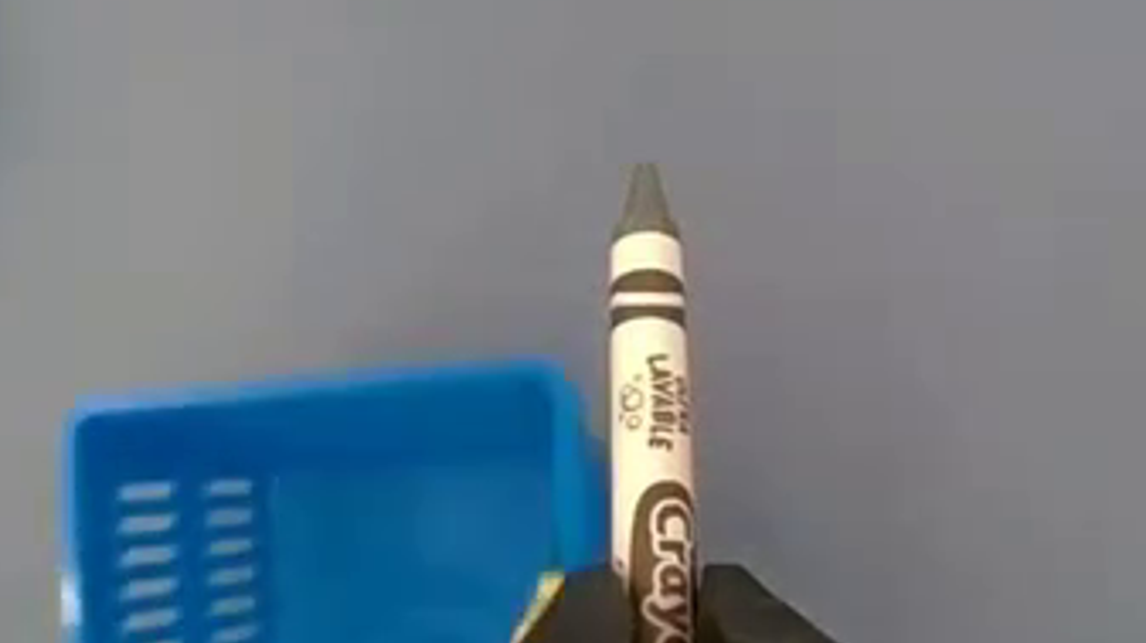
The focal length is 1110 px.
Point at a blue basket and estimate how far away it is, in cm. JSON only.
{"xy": [328, 522], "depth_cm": 26.8}
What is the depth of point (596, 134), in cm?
25.1
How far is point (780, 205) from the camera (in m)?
0.236
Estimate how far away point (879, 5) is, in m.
0.229
